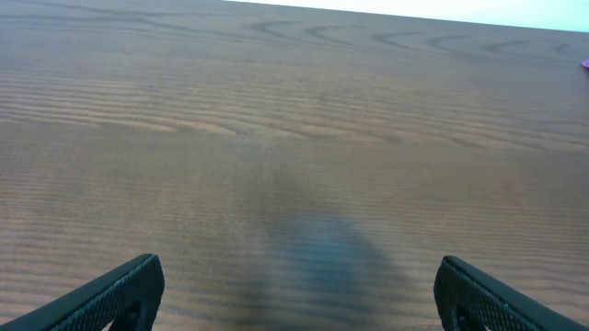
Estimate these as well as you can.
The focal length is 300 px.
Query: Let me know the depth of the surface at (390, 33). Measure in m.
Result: It's 0.505 metres away.
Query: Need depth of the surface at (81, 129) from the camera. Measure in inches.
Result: 11.7 inches.
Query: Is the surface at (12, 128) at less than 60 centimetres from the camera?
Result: yep
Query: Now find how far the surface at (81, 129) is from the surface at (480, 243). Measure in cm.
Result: About 39.0 centimetres apart.
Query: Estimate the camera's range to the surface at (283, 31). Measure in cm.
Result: Its depth is about 47.3 centimetres.
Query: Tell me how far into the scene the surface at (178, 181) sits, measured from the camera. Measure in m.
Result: Around 0.267 metres.
